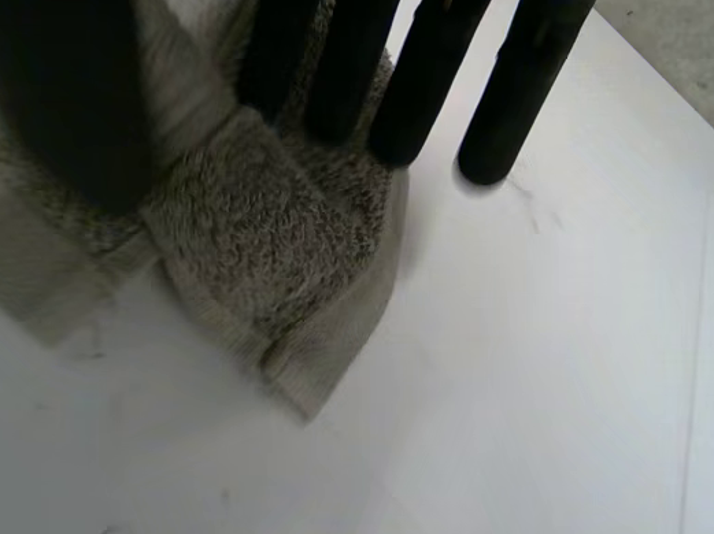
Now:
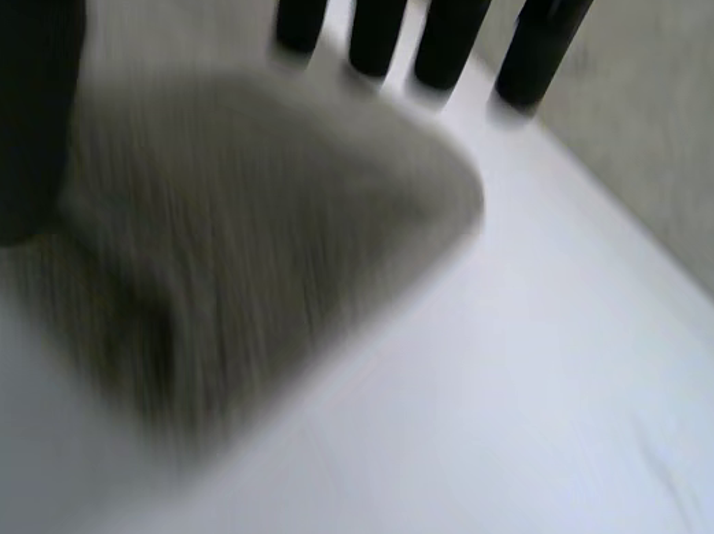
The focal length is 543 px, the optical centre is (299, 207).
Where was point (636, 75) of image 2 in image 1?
out of view
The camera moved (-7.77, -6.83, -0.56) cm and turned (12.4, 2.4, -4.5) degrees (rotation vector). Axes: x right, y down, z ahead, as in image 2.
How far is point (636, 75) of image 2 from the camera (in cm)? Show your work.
In image 1: out of view, so can't triangulate
Depth by eye ≈ 54.5 cm
